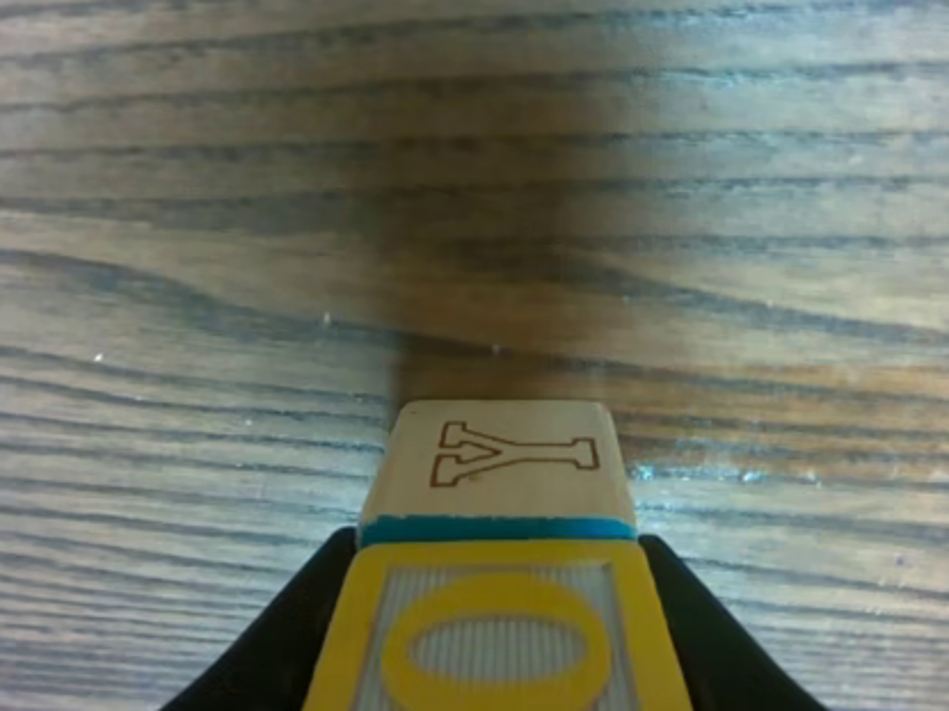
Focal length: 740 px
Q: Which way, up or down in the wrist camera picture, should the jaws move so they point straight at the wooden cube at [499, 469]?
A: up
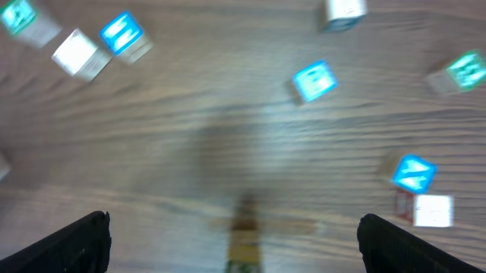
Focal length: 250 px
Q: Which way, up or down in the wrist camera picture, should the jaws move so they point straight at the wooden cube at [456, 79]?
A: up
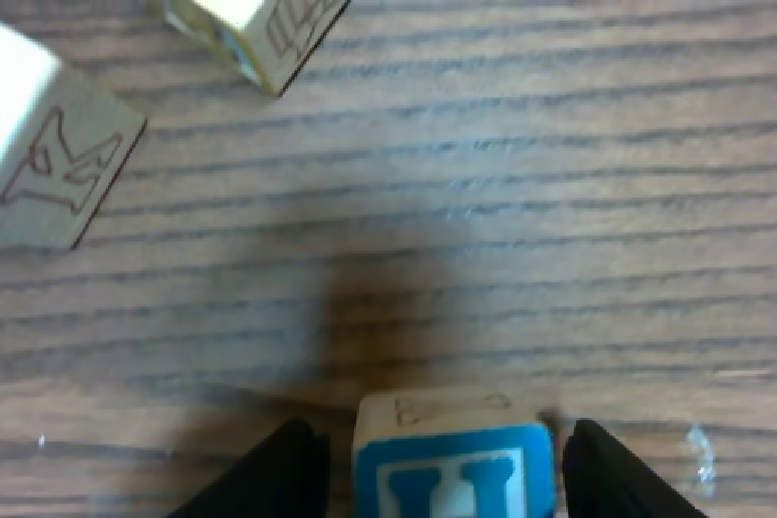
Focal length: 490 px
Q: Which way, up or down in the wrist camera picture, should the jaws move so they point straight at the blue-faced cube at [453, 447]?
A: up
